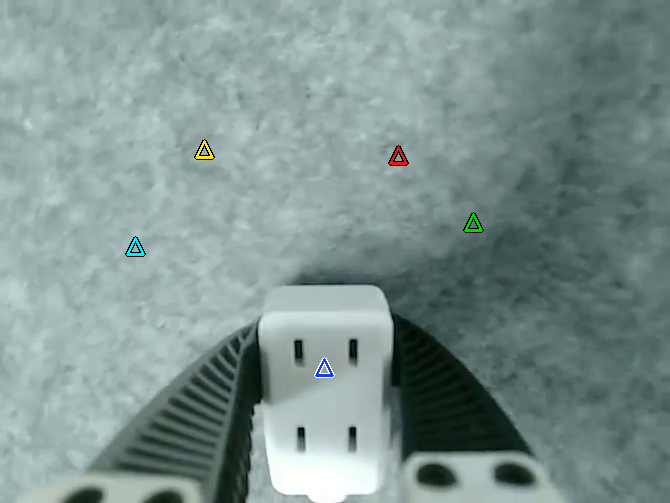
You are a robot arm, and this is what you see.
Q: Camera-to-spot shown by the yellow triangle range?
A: around 12.3 cm
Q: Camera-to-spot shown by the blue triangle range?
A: around 10.8 cm
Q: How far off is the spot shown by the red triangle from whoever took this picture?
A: around 11.8 cm
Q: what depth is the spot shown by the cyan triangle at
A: around 12.9 cm
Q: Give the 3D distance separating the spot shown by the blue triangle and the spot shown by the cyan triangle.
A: around 6.2 cm
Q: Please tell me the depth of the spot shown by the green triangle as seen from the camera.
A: around 11.9 cm
